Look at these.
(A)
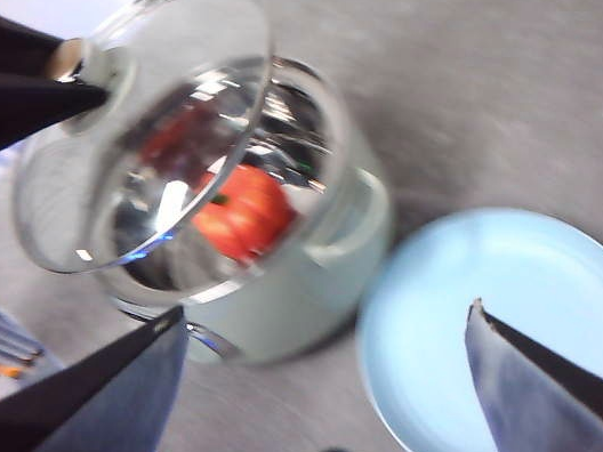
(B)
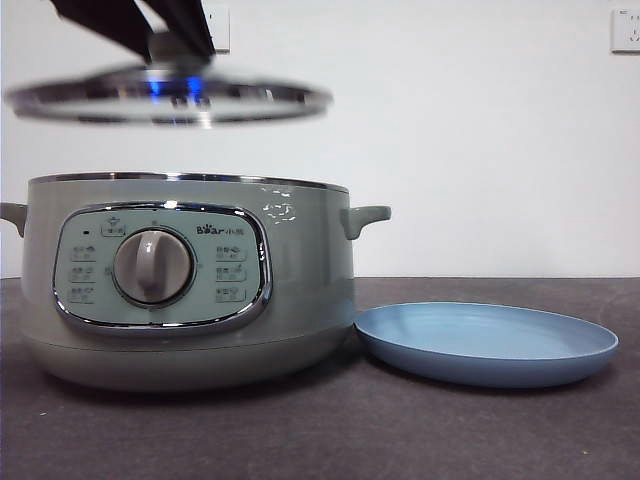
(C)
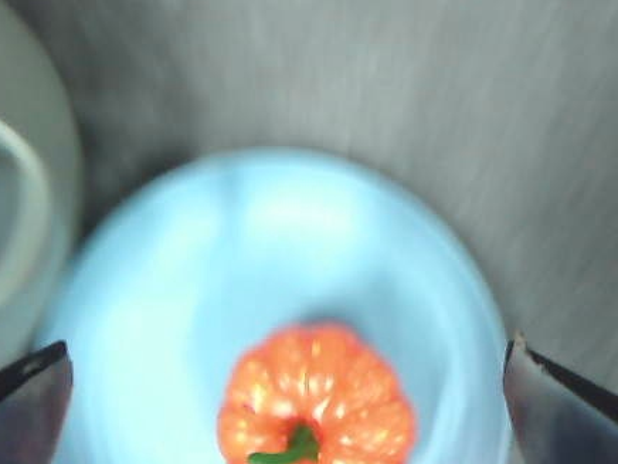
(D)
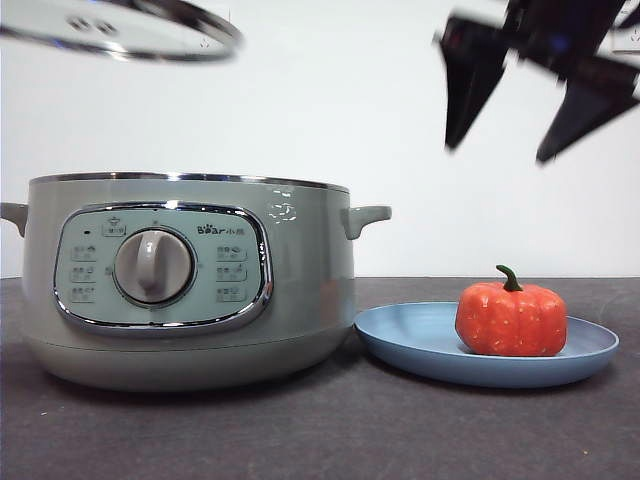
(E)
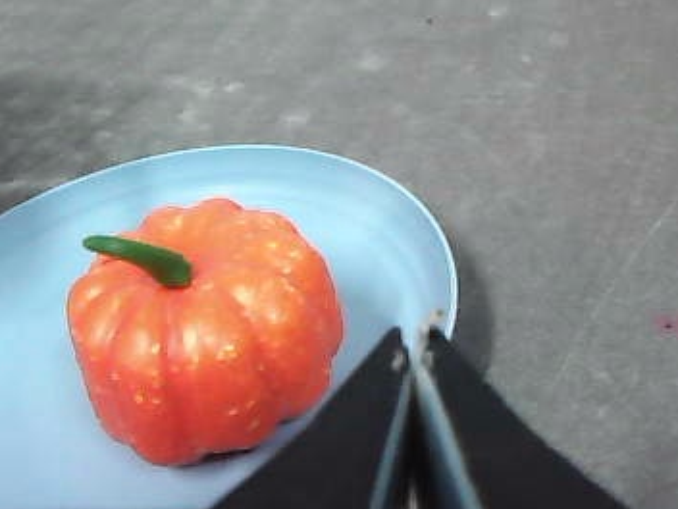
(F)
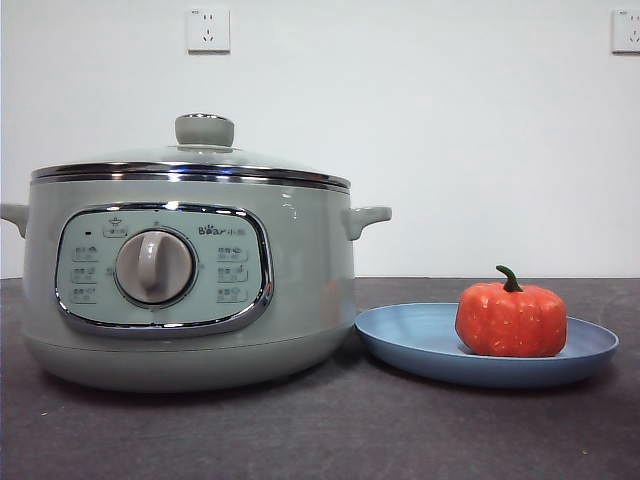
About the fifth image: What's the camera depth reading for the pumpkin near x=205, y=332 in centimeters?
approximately 24.0 centimeters

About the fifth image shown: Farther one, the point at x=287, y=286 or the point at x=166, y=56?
the point at x=166, y=56

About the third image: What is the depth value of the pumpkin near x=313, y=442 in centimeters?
approximately 22.4 centimeters

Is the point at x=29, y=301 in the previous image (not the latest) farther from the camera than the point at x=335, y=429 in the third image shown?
yes

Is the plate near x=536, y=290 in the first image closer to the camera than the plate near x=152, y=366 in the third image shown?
no

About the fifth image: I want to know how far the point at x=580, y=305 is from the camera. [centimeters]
approximately 29.8 centimeters

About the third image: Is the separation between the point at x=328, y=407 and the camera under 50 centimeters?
yes

